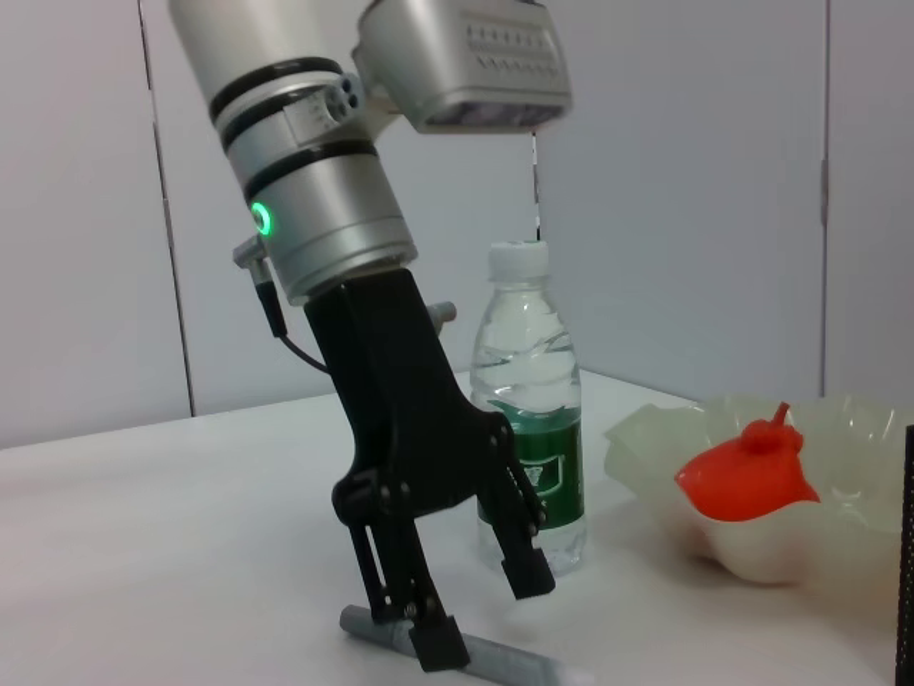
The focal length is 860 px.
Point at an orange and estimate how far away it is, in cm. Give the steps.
Position in the image: (747, 472)
Endpoints: (702, 513), (799, 453)
Size in the image = sqrt((799 - 702)^2 + (513 - 453)^2) = 114 px
Actual size ≈ 6.1 cm
Depth = focal length * actual size / size in the image = 860 * 6.1 / 114 = 46.0 cm
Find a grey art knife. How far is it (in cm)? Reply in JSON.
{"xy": [487, 659], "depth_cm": 38.0}
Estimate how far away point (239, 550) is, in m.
0.54
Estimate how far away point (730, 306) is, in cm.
75.8
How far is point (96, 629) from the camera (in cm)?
45.5
